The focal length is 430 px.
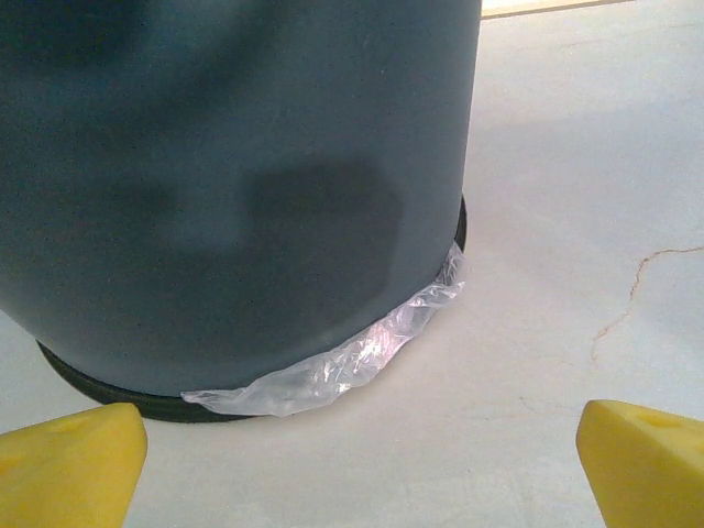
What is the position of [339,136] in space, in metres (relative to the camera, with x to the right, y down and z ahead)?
(-0.003, -0.029, 0.100)

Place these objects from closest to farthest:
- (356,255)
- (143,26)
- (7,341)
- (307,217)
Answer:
(143,26), (307,217), (356,255), (7,341)

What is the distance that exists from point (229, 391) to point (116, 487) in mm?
66

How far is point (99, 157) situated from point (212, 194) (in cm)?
2.2

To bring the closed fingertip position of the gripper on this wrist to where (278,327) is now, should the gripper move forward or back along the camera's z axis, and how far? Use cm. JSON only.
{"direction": "forward", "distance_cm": 4.0}

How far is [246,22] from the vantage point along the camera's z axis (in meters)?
0.07

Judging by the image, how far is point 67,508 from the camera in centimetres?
7.2

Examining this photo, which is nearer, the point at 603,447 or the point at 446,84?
the point at 603,447

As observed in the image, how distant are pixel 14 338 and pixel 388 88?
209mm

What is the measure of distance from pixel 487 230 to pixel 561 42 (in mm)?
230

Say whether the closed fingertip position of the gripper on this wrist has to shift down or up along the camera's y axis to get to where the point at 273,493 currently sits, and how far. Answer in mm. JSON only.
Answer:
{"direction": "down", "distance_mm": 44}

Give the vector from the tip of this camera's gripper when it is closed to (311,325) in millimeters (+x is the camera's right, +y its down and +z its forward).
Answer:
(-15, -15, 46)

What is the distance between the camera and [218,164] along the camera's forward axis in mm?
91

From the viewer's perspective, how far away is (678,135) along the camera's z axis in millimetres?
257

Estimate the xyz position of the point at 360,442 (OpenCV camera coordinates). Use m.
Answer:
(0.003, 0.065, 0.157)

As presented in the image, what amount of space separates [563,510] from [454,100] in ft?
0.43

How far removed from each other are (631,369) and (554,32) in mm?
312

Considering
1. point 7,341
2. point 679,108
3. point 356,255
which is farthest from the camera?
point 679,108

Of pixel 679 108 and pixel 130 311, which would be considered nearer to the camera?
pixel 130 311

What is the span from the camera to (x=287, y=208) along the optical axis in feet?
0.35

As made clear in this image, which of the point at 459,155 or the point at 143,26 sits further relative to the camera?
the point at 459,155

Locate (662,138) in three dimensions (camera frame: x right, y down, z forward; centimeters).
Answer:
(18.6, -7.5, 25.6)

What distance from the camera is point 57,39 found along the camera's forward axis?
7.0 cm

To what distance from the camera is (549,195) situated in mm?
233

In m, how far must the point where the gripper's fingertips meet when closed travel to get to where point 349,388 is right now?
0.07

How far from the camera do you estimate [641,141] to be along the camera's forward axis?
0.26 meters

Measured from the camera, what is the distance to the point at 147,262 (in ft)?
0.34
